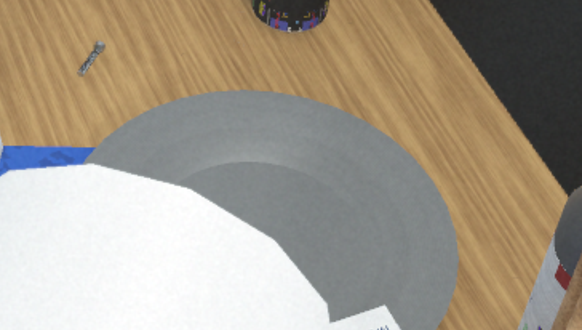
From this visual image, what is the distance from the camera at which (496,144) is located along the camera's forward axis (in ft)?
3.256

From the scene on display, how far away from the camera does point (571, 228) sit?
0.761m

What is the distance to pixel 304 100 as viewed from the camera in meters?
0.975

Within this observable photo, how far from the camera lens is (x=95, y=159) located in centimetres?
92.3

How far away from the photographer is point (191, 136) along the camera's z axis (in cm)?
95.1

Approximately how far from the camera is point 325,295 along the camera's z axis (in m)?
0.889

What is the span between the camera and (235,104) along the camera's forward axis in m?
0.968
